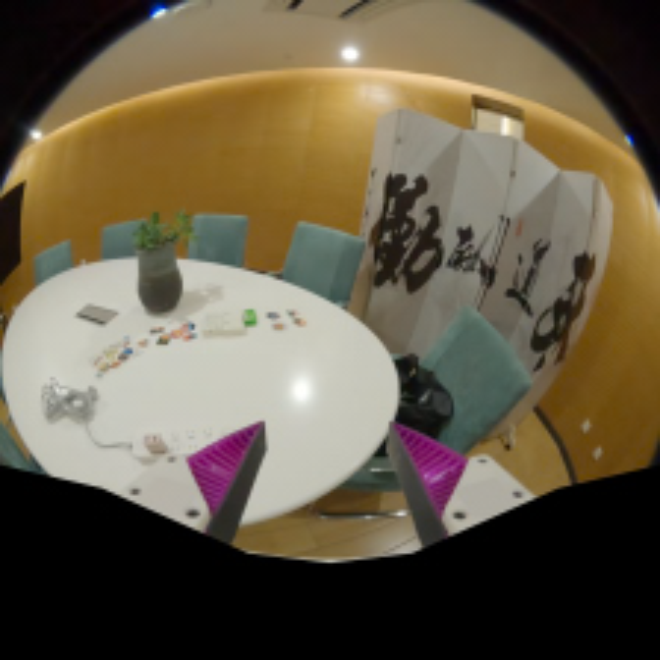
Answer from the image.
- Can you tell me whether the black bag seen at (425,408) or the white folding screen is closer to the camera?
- The black bag
